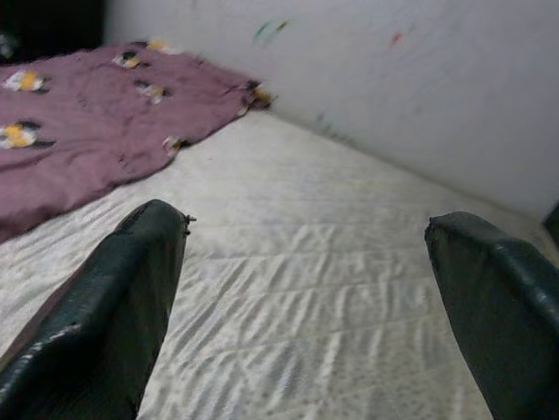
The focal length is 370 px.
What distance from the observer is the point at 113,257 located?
6.7 cm

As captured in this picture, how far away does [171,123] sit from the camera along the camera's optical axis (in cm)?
101.3

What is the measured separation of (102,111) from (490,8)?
1086mm

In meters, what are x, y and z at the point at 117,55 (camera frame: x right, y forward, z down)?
(-0.562, 1.282, -0.537)

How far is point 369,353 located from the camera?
1.932 feet

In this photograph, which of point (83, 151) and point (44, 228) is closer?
point (44, 228)

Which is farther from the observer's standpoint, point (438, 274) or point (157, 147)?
point (157, 147)

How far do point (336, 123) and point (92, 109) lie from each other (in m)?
0.77

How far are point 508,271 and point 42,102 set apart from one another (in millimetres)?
1106

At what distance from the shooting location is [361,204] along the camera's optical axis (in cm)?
97.8

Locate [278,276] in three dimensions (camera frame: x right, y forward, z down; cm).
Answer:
(-0.3, 67.2, 12.0)

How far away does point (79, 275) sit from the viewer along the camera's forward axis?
0.208ft

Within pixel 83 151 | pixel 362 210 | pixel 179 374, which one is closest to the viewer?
pixel 179 374

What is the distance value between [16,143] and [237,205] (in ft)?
1.54

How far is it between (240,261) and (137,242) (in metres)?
0.61

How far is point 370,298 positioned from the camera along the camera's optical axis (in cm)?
69.4

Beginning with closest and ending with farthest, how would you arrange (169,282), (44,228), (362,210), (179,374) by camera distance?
(169,282) → (179,374) → (44,228) → (362,210)

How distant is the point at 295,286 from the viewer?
26.17 inches

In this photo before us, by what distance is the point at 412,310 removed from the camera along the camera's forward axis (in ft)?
2.30

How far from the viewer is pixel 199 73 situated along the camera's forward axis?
131.0 cm

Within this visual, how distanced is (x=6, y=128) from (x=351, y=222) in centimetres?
79.7

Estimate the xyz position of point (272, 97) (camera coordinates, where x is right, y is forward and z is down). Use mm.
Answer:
(-26, 1356, -409)

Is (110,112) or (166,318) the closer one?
(166,318)
